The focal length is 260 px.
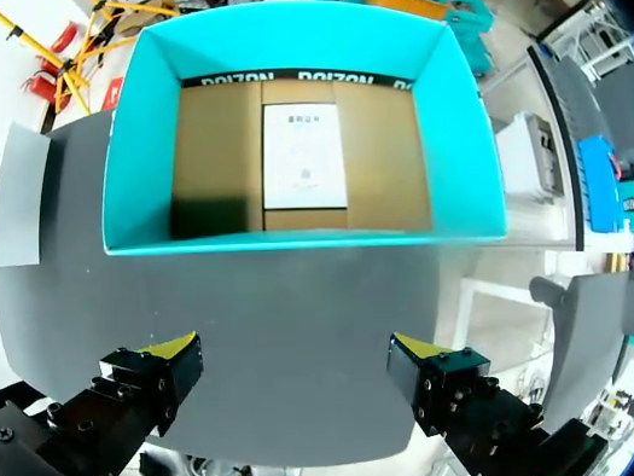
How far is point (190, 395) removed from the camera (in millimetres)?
324

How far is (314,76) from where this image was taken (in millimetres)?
342

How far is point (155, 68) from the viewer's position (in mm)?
235

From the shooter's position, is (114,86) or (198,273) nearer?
(198,273)

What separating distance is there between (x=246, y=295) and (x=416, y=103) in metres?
0.403

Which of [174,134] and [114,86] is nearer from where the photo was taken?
[174,134]

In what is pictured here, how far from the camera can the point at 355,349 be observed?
35.2 cm

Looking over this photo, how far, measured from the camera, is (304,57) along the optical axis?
0.985ft

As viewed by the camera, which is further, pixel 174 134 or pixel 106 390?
pixel 174 134

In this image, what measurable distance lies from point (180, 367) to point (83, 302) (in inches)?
17.33

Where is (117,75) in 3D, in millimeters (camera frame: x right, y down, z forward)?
(-1057, -919, 856)

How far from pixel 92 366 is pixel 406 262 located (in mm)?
611

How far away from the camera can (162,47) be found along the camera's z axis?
0.228 meters

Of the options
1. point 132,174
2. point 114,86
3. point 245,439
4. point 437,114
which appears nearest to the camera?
point 132,174

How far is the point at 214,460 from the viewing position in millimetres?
326

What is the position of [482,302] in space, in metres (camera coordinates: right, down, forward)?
(0.340, 0.126, 0.430)

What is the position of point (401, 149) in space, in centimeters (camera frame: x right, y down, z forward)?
(13.1, -13.6, 36.0)

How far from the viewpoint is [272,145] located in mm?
348

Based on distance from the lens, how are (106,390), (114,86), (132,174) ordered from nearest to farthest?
(106,390)
(132,174)
(114,86)

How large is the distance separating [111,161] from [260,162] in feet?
0.671

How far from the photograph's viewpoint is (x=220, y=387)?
0.331 m

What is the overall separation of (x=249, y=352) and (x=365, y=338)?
6.80 inches

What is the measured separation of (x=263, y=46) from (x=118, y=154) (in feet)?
0.764
